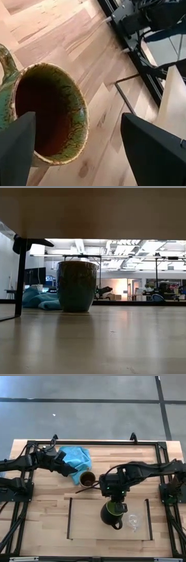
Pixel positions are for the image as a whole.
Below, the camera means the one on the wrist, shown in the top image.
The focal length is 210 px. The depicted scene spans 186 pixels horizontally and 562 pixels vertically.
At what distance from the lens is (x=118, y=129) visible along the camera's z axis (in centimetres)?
51.3

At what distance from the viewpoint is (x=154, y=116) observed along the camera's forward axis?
27.96 inches

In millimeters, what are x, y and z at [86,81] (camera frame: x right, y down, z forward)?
(-16, -25, 461)

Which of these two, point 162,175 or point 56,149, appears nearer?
point 162,175

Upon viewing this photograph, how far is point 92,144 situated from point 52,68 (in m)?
0.240

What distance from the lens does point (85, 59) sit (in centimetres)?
48.0

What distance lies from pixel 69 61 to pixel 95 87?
0.301 feet

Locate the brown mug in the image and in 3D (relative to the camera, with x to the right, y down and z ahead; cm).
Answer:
[52,110], at (-5.2, 2.3, 26.3)

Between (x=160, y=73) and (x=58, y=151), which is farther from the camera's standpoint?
(x=160, y=73)

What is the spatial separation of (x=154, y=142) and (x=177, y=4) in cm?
56.7

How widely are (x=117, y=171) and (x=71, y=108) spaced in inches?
10.73

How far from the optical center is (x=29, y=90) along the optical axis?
0.245 metres

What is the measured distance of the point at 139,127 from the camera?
0.089m

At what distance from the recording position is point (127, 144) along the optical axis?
0.102 meters

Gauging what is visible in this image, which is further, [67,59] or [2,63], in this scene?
[67,59]

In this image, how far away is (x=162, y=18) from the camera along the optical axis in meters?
0.591

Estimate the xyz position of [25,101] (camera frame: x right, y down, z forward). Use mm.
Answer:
(-86, 10, 257)

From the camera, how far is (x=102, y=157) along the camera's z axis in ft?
1.433
